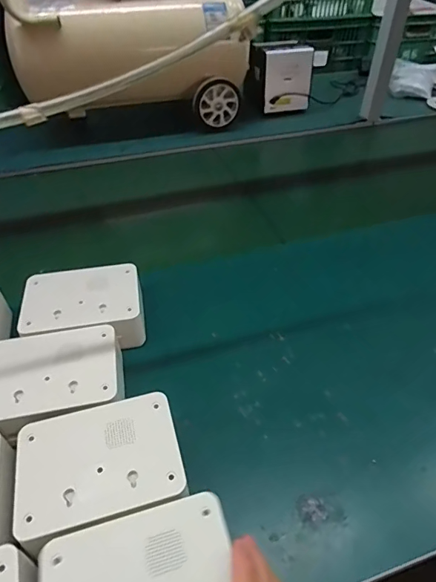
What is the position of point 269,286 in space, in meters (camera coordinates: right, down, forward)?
(0.073, -0.006, 0.590)

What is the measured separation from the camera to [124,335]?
496 millimetres

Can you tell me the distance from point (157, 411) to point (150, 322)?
0.519 ft

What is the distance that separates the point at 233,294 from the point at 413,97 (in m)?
0.902

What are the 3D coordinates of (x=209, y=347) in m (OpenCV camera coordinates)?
(-0.011, 0.069, 0.516)

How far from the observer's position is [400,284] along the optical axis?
60.1 cm

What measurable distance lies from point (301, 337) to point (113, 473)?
11.05 inches

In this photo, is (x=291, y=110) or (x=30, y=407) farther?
(x=291, y=110)

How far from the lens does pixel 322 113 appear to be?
105.7 centimetres

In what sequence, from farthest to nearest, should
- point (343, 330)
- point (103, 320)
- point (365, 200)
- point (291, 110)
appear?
point (291, 110) → point (365, 200) → point (343, 330) → point (103, 320)

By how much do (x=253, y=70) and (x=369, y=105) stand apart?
294 millimetres

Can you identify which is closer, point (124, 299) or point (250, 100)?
point (124, 299)

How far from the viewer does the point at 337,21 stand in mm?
1570

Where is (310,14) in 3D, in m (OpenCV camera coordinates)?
(0.340, -1.017, 1.534)

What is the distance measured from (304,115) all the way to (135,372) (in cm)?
83.2

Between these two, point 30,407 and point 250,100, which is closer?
point 30,407

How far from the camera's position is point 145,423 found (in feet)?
1.281

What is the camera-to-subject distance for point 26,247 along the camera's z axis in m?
0.774

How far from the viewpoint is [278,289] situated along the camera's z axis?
23.14 inches

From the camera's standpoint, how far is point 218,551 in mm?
318

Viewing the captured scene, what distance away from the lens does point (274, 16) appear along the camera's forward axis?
149.2 centimetres

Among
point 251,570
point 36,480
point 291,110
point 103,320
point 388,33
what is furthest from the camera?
point 291,110

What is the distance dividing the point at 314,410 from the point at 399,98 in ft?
3.258
